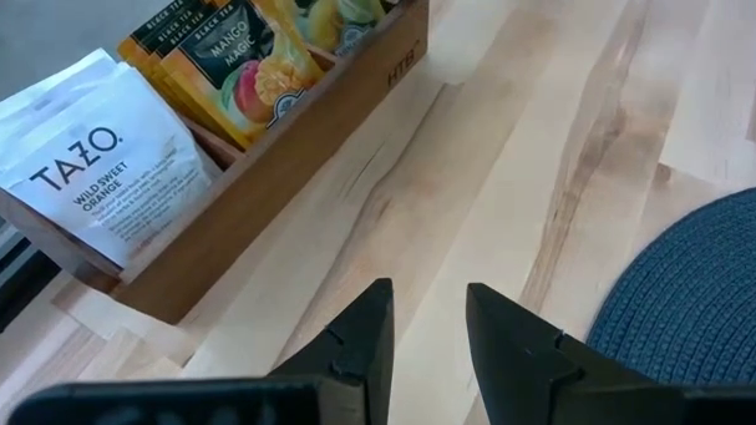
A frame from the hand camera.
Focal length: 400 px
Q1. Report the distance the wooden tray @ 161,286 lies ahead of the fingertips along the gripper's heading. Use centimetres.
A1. It's 6.7 cm.

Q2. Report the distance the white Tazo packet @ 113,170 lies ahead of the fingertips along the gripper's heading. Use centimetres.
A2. It's 7.5 cm.

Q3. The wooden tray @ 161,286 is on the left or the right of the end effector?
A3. For the wooden tray @ 161,286, it's left.

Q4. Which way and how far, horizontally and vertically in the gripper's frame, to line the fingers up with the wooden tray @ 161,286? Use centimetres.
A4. Shift 12.0 cm to the left and 3.3 cm down.

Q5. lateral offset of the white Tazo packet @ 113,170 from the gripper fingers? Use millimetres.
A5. 134 mm to the left, more or less.

